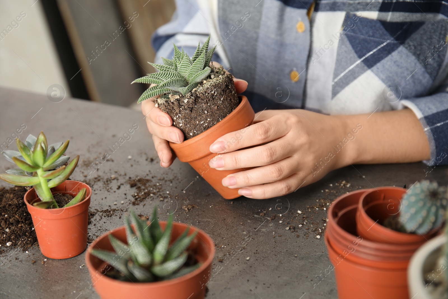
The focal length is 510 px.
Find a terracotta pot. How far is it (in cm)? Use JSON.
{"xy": [204, 142], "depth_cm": 54.3}
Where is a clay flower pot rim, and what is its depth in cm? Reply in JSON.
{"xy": [155, 283], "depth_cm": 38.8}
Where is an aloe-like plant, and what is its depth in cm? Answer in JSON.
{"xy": [148, 252], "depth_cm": 39.7}
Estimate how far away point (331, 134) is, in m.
0.609
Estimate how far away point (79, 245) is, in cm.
51.6
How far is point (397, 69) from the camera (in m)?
0.674
